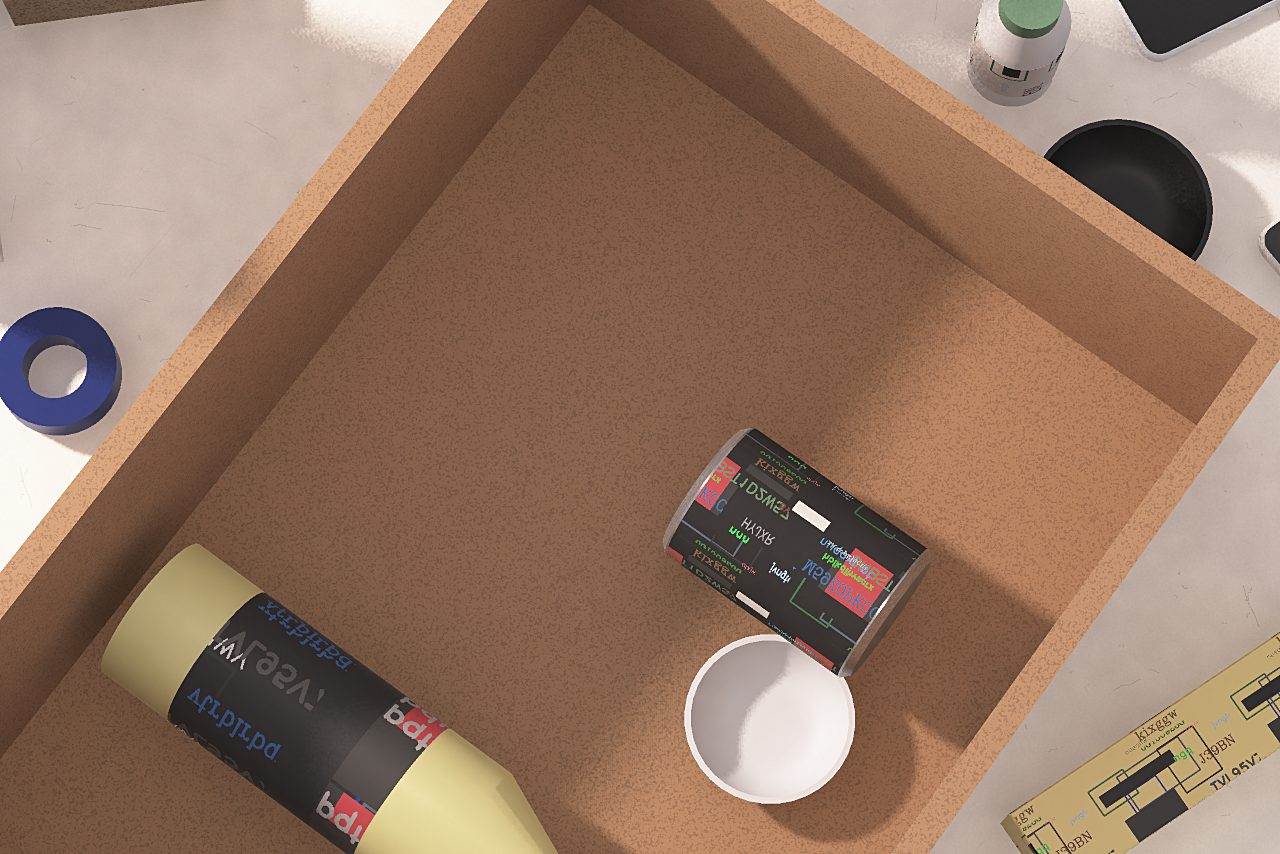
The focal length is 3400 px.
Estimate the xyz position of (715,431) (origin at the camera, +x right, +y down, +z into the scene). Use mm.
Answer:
(37, 2, 1682)

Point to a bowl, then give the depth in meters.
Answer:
(768, 720), 1.645 meters

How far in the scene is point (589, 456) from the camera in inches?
66.09

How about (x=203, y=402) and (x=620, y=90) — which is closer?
(x=203, y=402)

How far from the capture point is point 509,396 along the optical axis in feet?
5.530

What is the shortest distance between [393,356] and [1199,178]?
16.17 inches

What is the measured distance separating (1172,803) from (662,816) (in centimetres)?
24.3

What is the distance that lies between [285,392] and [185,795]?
205mm

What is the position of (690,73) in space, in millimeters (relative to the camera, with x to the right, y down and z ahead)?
(26, -179, 1724)

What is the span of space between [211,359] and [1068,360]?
17.22 inches

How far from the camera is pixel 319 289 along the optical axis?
1617 millimetres

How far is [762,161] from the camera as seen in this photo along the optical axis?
171.4 centimetres

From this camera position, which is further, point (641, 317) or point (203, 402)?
point (641, 317)

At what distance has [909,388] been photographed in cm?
168.7

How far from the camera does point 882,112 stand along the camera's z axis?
5.204ft

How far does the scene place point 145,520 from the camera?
160.1 cm

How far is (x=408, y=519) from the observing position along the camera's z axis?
167.1 cm
